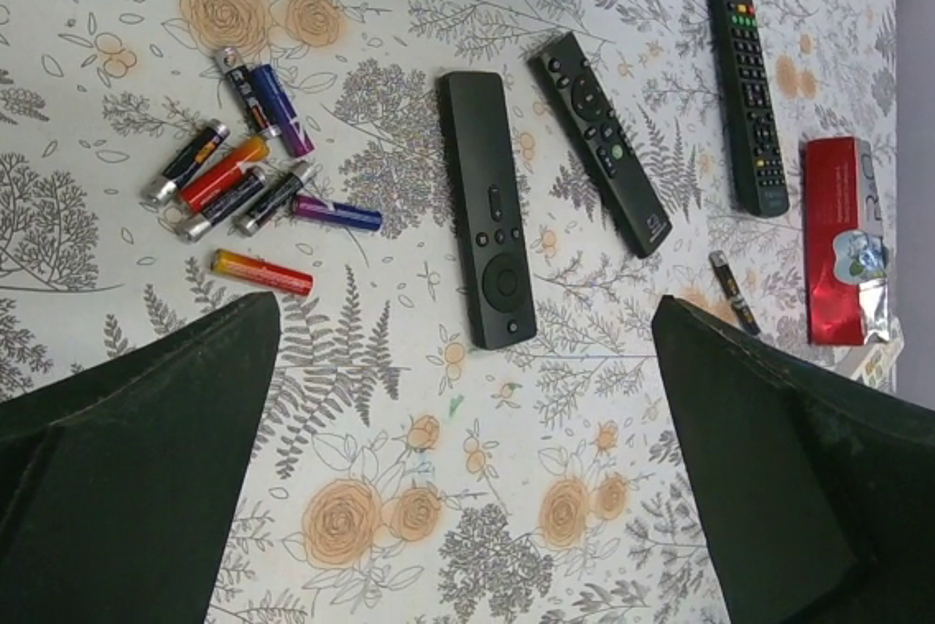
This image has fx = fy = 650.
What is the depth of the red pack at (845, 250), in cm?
56.8
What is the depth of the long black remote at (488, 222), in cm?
35.0
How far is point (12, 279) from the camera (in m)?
0.23
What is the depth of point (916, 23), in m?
0.77
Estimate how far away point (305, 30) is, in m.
0.30
